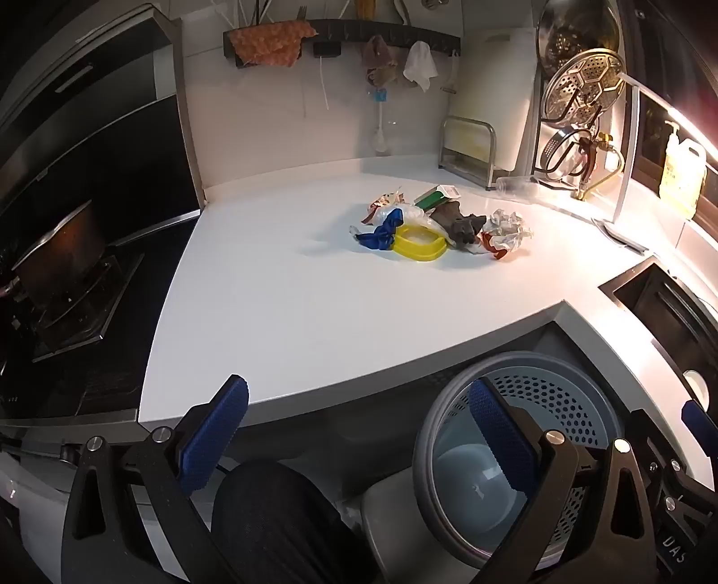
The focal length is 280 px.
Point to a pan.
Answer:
(67, 270)

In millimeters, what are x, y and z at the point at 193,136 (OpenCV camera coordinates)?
(-397, -392, 485)

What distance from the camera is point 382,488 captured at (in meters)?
0.405

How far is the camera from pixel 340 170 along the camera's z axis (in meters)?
0.668

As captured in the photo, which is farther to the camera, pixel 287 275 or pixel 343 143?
pixel 343 143

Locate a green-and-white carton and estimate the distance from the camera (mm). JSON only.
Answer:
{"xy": [438, 196], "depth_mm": 352}

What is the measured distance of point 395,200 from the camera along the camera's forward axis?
44.9 centimetres

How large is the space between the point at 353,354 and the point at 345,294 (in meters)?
0.082

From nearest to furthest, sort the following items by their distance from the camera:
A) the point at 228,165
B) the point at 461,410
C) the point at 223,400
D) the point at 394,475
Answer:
the point at 223,400 → the point at 461,410 → the point at 394,475 → the point at 228,165

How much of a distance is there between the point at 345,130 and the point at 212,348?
61.6cm

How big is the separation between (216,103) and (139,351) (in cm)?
57.2

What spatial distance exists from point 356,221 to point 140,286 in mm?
370

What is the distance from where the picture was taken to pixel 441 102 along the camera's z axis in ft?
1.992

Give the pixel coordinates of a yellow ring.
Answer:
[418, 245]

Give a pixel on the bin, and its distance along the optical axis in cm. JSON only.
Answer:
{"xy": [561, 395], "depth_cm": 28.8}

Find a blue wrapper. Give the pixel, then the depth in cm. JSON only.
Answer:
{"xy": [382, 234], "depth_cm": 35.8}

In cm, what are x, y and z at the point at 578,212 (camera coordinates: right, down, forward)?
(58.1, -23.3, 53.0)

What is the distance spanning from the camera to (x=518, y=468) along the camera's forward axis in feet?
0.204

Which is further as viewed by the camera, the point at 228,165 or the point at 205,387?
the point at 228,165

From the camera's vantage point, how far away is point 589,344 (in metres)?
0.246

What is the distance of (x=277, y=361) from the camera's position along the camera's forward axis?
230 millimetres

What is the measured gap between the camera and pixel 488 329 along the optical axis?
0.818 ft

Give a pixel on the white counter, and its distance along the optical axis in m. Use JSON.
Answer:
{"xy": [292, 306], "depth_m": 0.285}
